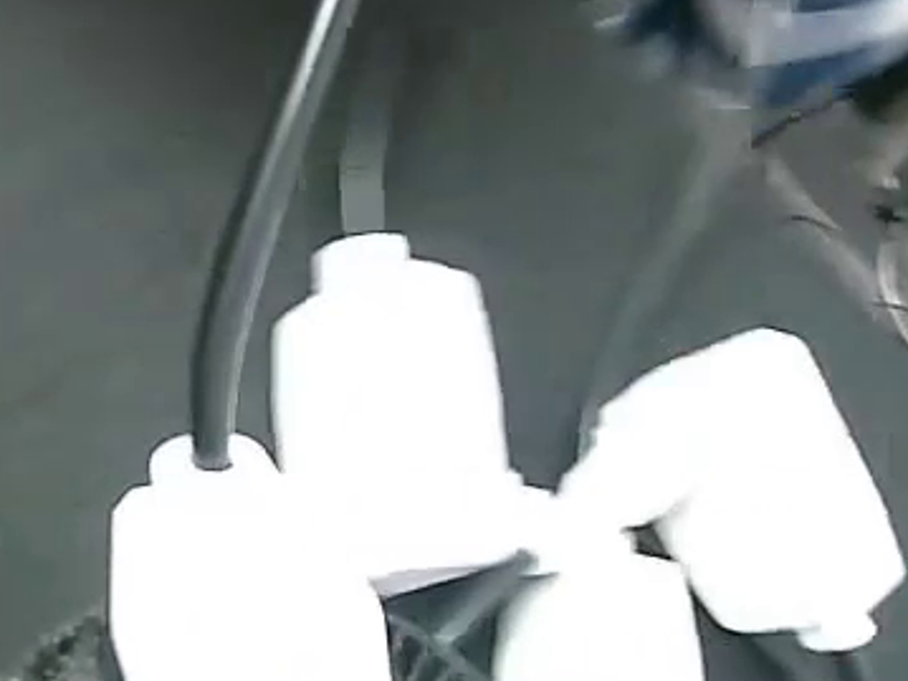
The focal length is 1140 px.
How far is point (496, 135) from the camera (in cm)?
24.6
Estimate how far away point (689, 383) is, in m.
0.21
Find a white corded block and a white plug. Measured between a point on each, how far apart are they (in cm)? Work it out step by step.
White corded block: pixel (246, 629), depth ≈ 11.5 cm
White plug: pixel (388, 388), depth ≈ 18.7 cm
Gap across the image ≈ 3.7 cm
Depth gap = 18.7 − 11.5 = 7.2 cm
Straight-line distance = √(gap across the image² + depth gap²) = √(3.7² + 7.2²) = 8.1 cm
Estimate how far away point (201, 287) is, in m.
0.21
